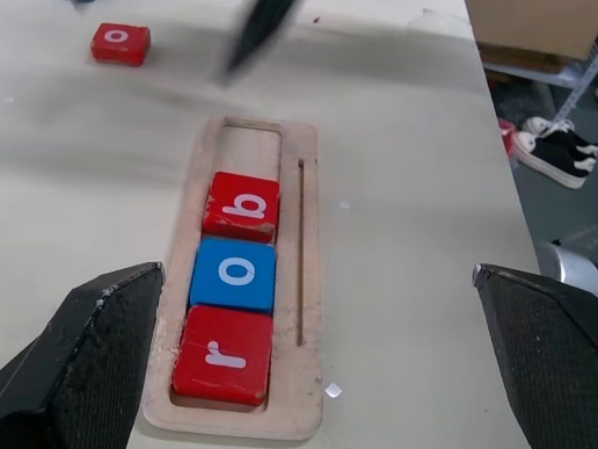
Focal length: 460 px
Of the spot at (432,175) and the spot at (391,247), the more distant from the viewpoint is the spot at (432,175).
Measured from the camera, the spot at (285,446) is 5.8 in away.
Between the spot at (458,127) and the tray @ (307,350), the one more in the foreground is the tray @ (307,350).
The camera is separated from the spot at (533,296) by 3.3 in.
Between the spot at (96,12) and the spot at (403,152), the lens is nearest to the spot at (403,152).
